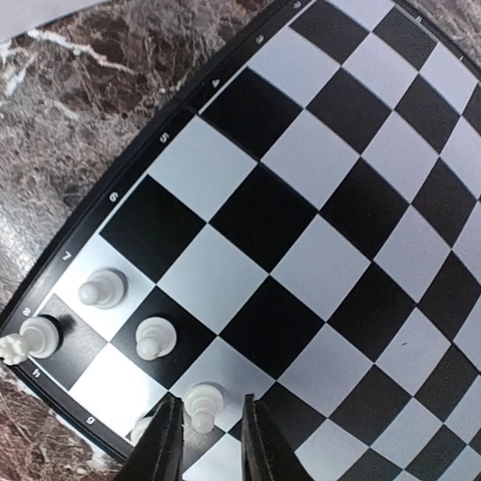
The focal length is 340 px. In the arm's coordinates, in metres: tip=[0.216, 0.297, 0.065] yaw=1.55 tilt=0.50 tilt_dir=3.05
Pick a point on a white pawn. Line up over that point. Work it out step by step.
White pawn: pixel (202, 413)
Going straight down, the gripper lands at: (209, 374)
Error right in the picture ≈ -0.003 m
Error up in the picture ≈ -0.013 m
Picture right, in the arm's axes = (cos(yaw), sin(yaw)) = (cos(1.55), sin(1.55)) = (0.021, 1.000)
Picture up, in the arm's axes = (-sin(yaw), cos(yaw)) = (-1.000, 0.021)
Move = error right · picture right + error up · picture up = -0.003 · (0.021, 1.000) + (-0.013) · (-1.000, 0.021) = (0.013, -0.003) m
New position = tip + move = (0.216, 0.297) + (0.013, -0.003) = (0.229, 0.294) m
Length of the move = √(0.013² + (-0.003)²) = 0.013 m
Already lined up (within 0.02 m)? 0.013 < 0.02, so yes
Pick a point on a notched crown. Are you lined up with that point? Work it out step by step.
Notched crown: pixel (12, 349)
Going straight down, the gripper lands at: (209, 374)
Error right in the picture ≈ -0.072 m
Error up in the picture ≈ 0.014 m
Picture right, in the arm's axes = (cos(yaw), sin(yaw)) = (cos(1.55), sin(1.55)) = (0.021, 1.000)
Picture up, in the arm's axes = (-sin(yaw), cos(yaw)) = (-1.000, 0.021)
Move = error right · picture right + error up · picture up = -0.072 · (0.021, 1.000) + 0.014 · (-1.000, 0.021) = (-0.016, -0.072) m
New position = tip + move = (0.216, 0.297) + (-0.016, -0.072) = (0.200, 0.225) m
Length of the move = √((-0.016)² + (-0.072)²) = 0.074 m
Lined up (within 0.02 m)? 0.074 ≥ 0.02, so no
